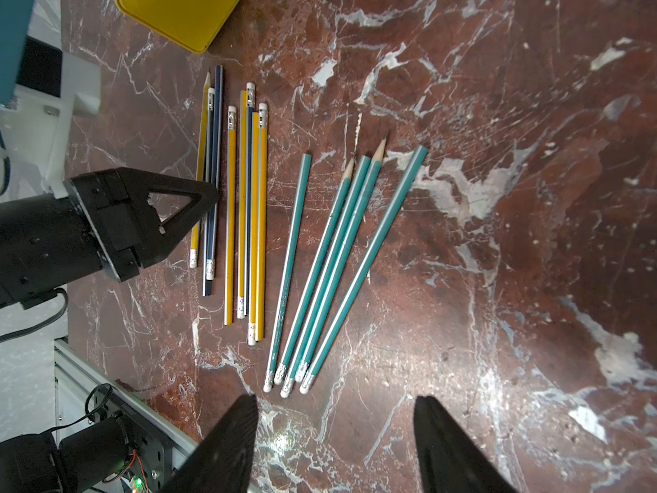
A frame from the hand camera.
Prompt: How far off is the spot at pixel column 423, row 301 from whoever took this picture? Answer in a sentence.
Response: In camera coordinates, the spot at pixel column 423, row 301 has a depth of 172 mm.

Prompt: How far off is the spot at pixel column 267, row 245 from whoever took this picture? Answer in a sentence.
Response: In camera coordinates, the spot at pixel column 267, row 245 has a depth of 242 mm.

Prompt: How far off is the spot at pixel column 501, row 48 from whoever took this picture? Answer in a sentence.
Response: In camera coordinates, the spot at pixel column 501, row 48 has a depth of 146 mm.

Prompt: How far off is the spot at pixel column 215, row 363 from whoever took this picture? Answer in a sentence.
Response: In camera coordinates, the spot at pixel column 215, row 363 has a depth of 286 mm.

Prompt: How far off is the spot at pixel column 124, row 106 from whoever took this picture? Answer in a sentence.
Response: In camera coordinates, the spot at pixel column 124, row 106 has a depth of 371 mm.

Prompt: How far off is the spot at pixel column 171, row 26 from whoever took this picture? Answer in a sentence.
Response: In camera coordinates, the spot at pixel column 171, row 26 has a depth of 240 mm.

